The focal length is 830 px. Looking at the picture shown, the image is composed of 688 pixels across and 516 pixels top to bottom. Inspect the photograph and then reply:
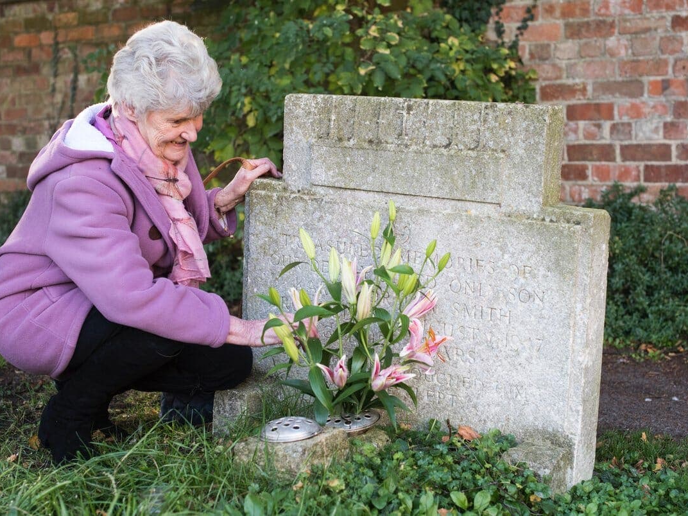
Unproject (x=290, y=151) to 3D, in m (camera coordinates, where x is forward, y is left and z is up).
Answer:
(3.17, 0.21, 0.41)

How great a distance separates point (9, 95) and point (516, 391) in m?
6.52

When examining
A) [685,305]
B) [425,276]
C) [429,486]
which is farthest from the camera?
[685,305]

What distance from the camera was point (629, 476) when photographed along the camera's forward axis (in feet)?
9.54

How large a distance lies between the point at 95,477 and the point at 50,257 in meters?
0.70

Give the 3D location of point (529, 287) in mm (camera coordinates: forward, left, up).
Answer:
(2707, -606, -96)

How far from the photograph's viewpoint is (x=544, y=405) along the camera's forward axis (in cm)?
274

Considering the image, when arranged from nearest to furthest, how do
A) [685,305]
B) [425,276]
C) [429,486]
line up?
[429,486], [425,276], [685,305]

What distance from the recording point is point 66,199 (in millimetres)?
2514

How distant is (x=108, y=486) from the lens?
8.16ft

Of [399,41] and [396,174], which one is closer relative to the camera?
[396,174]

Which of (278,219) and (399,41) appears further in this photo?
(399,41)

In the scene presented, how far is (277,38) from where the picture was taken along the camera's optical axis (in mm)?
5171

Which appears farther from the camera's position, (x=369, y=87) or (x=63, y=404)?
(x=369, y=87)

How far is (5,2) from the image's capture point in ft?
25.1

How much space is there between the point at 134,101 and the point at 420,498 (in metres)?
1.49

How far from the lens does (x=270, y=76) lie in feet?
17.0

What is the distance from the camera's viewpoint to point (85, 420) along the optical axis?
2.79 m

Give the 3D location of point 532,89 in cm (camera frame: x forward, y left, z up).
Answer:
(549, -125, 112)

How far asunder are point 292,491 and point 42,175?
1265mm

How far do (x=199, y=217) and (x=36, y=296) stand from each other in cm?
71

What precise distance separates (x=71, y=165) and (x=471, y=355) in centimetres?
146

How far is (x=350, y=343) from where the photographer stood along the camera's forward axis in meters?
3.10
